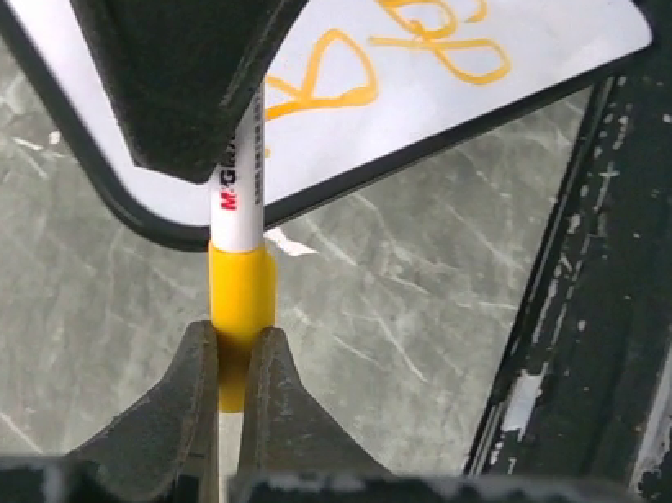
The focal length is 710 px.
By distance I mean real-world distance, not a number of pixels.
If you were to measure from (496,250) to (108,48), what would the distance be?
0.942 feet

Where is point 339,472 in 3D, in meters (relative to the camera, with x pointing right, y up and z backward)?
(0.000, -0.023, -0.074)

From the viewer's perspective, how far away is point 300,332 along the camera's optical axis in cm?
34.7

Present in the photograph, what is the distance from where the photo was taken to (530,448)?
1.107 feet

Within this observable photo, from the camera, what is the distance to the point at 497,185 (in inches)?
14.43

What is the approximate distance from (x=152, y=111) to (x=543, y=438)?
11.33 inches

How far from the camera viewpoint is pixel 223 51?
101mm

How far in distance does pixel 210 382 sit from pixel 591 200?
11.86 inches

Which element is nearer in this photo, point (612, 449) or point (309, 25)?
point (309, 25)

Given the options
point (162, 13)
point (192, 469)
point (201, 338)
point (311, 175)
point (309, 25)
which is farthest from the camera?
point (309, 25)

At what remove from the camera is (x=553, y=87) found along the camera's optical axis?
0.936 ft

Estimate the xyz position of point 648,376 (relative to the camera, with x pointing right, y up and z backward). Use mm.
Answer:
(146, -59, -344)

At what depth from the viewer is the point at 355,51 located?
24.0 cm

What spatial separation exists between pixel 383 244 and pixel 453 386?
77mm

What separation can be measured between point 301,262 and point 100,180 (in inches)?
7.43

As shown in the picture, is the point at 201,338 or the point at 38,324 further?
the point at 38,324

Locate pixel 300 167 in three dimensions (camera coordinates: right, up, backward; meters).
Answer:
(-0.011, 0.024, -0.203)

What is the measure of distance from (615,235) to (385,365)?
13.1 cm

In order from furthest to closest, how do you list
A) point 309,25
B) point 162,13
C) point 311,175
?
1. point 309,25
2. point 311,175
3. point 162,13

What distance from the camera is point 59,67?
180mm

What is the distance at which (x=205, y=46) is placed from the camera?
0.100 meters

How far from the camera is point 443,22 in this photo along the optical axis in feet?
0.894

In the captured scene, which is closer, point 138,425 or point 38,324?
point 138,425
